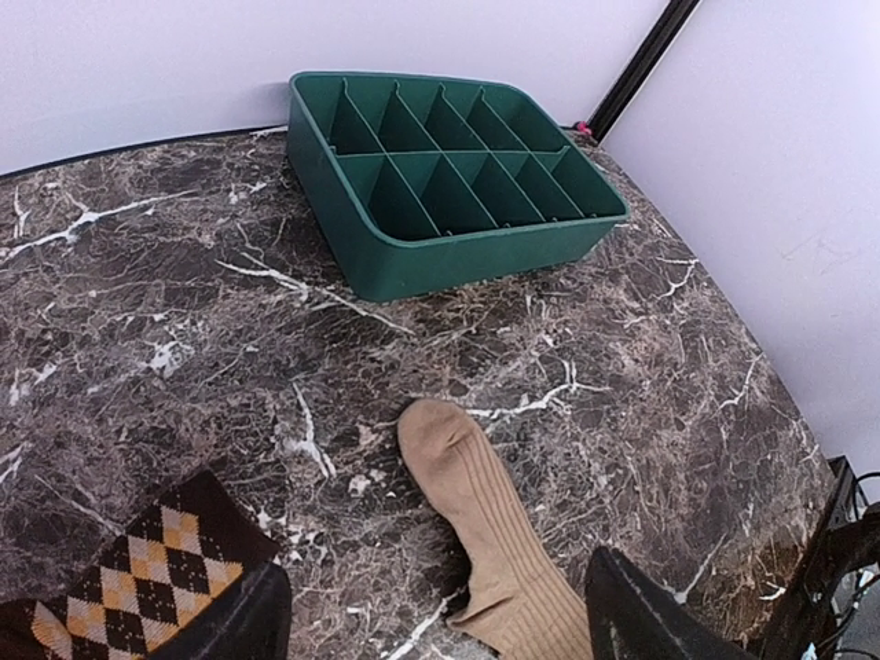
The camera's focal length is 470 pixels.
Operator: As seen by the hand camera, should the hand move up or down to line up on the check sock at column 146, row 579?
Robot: down
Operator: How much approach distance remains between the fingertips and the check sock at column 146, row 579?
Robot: 0.07 m
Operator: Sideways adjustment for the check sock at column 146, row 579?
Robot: left: 0.16 m
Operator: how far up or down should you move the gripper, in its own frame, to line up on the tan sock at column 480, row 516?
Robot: down: 0.15 m
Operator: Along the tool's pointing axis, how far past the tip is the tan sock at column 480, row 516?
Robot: 0.17 m
